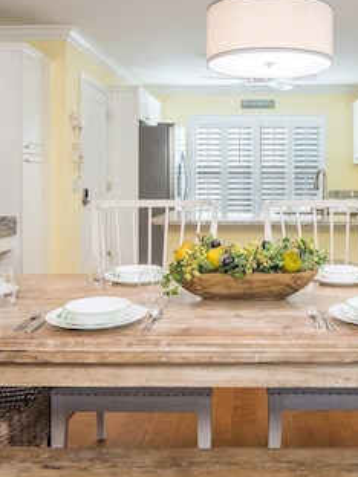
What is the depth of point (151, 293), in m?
1.83
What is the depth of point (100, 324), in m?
1.51
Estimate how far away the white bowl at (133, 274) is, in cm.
214.3
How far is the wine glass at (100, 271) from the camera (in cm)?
195.2
